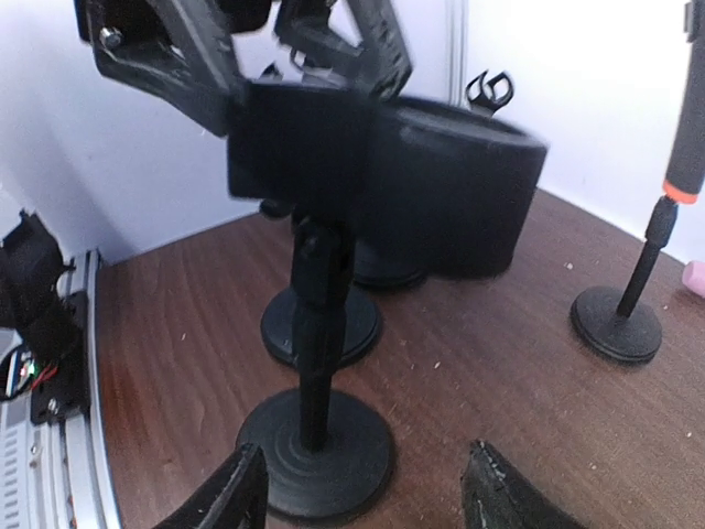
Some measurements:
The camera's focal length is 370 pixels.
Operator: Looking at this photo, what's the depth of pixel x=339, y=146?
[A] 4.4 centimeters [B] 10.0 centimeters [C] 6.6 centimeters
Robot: B
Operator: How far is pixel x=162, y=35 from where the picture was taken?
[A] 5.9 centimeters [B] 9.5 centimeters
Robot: B
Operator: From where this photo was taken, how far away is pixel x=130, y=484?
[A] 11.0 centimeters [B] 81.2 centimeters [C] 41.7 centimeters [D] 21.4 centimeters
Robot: D
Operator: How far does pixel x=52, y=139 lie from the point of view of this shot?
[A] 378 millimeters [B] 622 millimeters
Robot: A
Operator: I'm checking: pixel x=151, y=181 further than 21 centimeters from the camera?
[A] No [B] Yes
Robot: B
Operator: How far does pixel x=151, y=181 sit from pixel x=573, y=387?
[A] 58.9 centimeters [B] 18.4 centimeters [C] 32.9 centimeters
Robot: A
